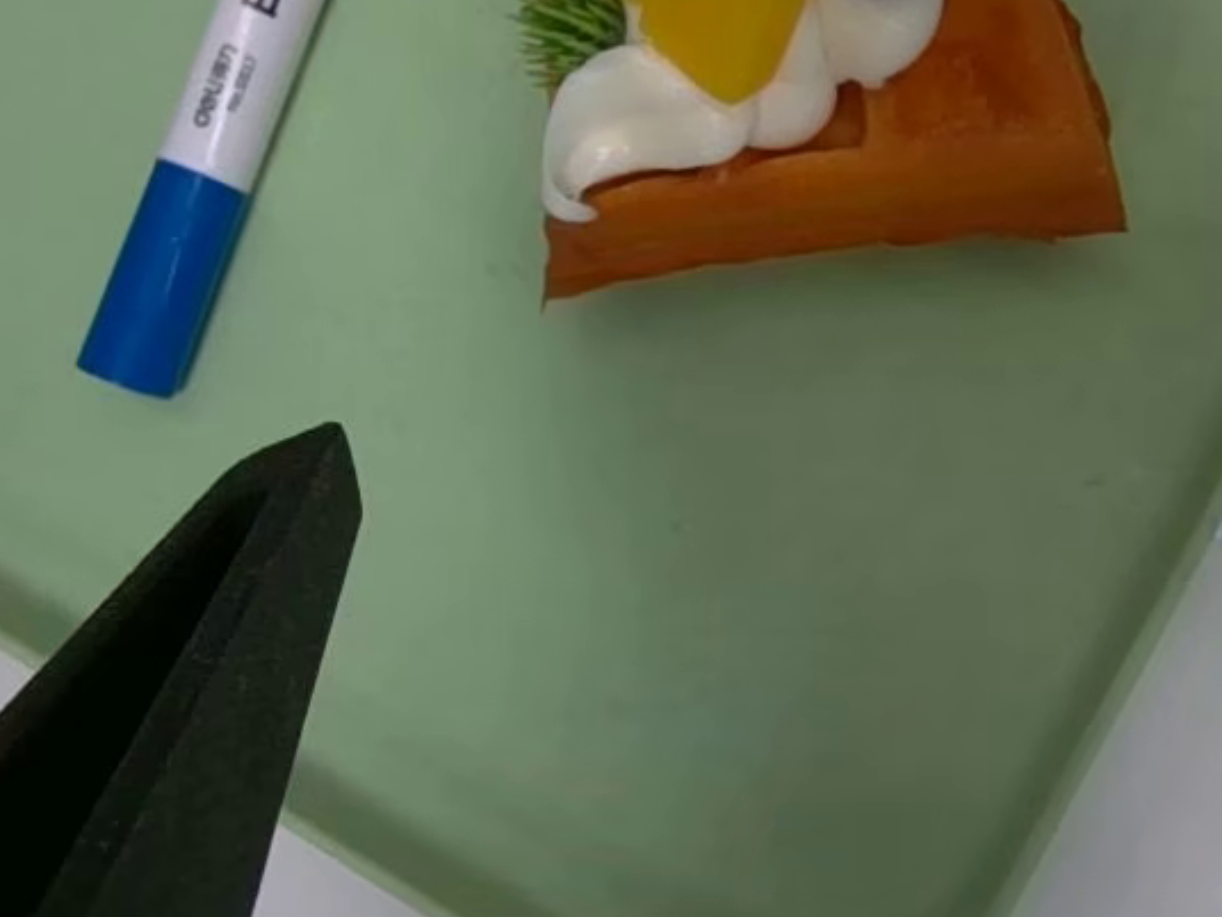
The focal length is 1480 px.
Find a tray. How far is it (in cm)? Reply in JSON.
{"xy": [801, 498], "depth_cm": 23.8}
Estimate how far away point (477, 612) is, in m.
0.247
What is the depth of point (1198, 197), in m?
0.229
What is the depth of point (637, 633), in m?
0.242
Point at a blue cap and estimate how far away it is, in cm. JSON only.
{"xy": [192, 213], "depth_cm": 24.5}
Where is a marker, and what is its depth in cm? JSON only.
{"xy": [142, 297], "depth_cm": 24.6}
